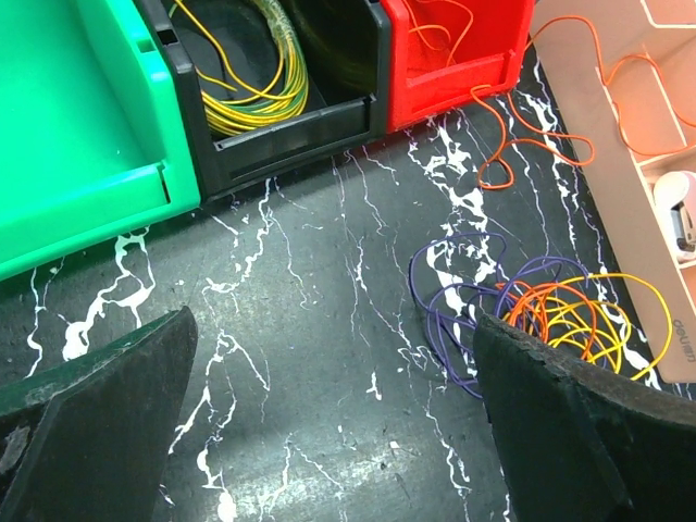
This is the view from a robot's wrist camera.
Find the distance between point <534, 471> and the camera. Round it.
4 inches, roughly.

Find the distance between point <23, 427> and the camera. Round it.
3 inches, roughly.

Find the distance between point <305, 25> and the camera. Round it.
12 inches, roughly.

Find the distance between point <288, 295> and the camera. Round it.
11 inches, roughly.

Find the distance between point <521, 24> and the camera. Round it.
12 inches, roughly.

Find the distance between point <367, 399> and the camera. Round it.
11 inches, roughly.

